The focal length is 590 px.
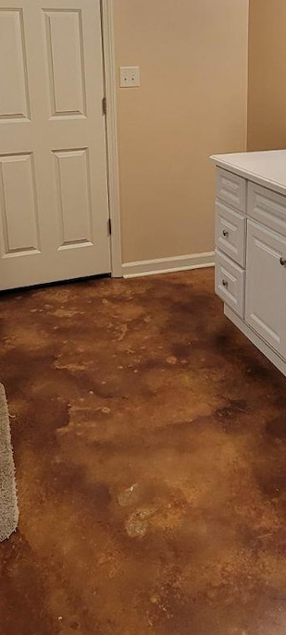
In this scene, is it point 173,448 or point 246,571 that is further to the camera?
point 173,448

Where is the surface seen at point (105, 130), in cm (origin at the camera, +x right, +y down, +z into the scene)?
(-21, -102, 311)

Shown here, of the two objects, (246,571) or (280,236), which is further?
(280,236)

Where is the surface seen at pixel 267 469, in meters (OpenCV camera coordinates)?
(0.39, 0.45, 1.96)

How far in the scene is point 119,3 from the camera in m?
2.87

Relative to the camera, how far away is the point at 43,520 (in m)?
1.83

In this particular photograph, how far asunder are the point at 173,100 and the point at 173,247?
0.87 meters

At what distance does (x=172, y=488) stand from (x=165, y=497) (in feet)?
0.14

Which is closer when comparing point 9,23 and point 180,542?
point 180,542

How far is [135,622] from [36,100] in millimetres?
2362

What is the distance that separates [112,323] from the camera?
9.65 feet

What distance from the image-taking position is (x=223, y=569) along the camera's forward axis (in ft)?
5.38

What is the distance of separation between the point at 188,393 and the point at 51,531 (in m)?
0.77

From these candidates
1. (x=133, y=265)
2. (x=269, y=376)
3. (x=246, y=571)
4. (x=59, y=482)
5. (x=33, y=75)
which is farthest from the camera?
(x=133, y=265)

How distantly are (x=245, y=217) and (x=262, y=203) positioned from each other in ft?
0.58

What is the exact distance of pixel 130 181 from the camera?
3273 mm

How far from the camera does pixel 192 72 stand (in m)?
3.13

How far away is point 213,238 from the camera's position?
3.63 metres

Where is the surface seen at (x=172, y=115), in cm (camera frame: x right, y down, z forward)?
(16, -115, 320)

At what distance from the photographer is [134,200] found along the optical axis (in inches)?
131

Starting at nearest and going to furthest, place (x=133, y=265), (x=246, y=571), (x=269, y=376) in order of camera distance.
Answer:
1. (x=246, y=571)
2. (x=269, y=376)
3. (x=133, y=265)

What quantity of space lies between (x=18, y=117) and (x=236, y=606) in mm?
2376

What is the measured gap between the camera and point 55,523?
181 centimetres
